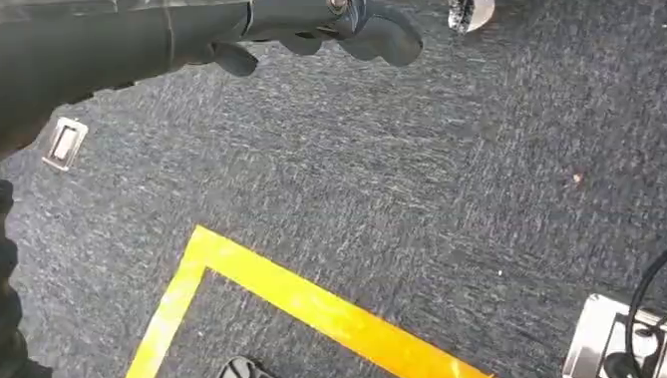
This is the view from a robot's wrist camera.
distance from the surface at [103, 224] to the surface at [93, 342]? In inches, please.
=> I'd say 9.6 inches.
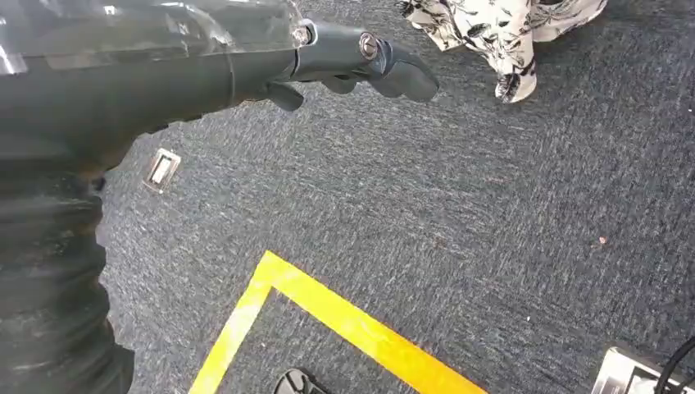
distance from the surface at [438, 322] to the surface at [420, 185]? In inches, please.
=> I'd say 9.8 inches.
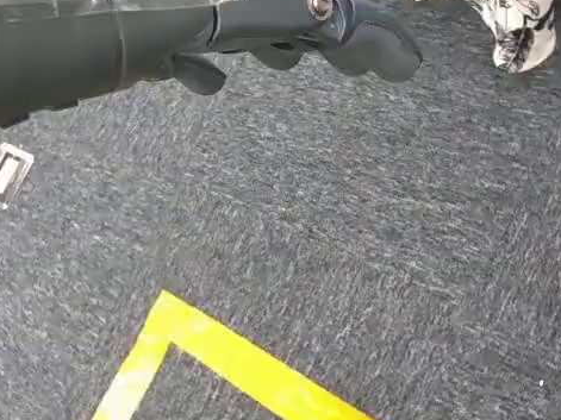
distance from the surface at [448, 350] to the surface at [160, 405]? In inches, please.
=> I'd say 16.4 inches.
